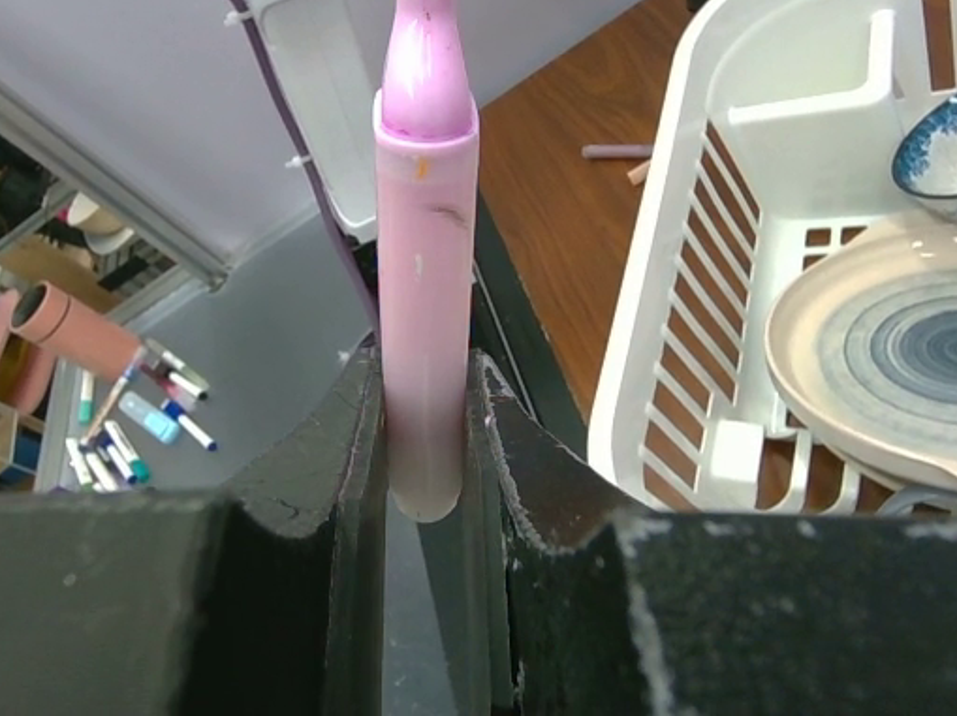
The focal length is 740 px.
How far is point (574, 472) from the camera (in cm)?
8.7
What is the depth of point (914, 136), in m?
0.438
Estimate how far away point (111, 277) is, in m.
1.167
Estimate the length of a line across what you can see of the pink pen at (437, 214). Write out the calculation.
Actual size ~ 1.4 cm
Edges: (378, 216), (473, 213)
Apparent size = sqrt((473 - 378)**2 + (216 - 213)**2) = 95 px
